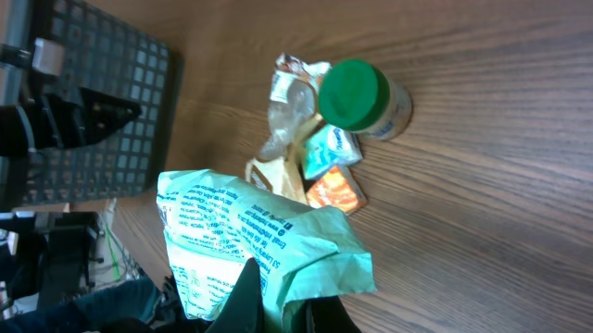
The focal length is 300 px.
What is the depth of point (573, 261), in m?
0.229
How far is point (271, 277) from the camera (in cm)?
7.5
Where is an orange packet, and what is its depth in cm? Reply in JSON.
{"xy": [336, 192], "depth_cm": 34.4}
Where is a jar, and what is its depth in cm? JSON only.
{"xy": [365, 103], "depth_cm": 26.6}
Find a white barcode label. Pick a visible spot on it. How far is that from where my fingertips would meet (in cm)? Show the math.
Where the fingertips would meet: at (293, 275), depth ~ 9.5 cm
White barcode label: at (283, 79), depth ~ 38.4 cm
Forward = object depth - fingertip depth = 38.4 - 9.5 = 28.9 cm
Right of the fingertips ~ -1.4 cm
Down from the fingertips ~ -14.5 cm
Total distance = sqrt(forward**2 + right**2 + down**2) = sqrt(28.9**2 + (-1.4)**2 + (-14.5)**2) = 32.4 cm
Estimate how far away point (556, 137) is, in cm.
24.2
